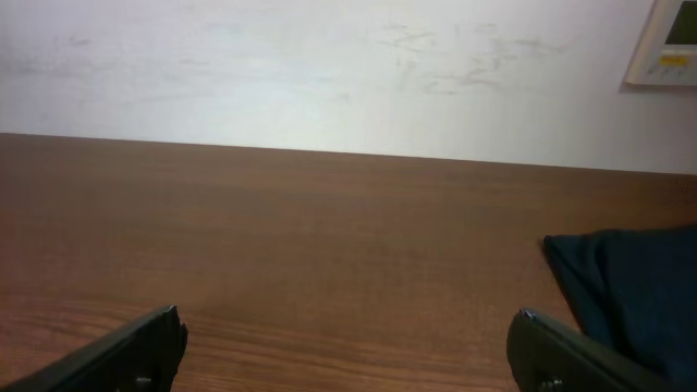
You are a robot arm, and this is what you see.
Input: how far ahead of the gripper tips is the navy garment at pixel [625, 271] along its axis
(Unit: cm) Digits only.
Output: 21.4
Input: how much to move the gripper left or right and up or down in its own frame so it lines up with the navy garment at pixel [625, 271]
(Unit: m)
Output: right 0.276; down 0.142
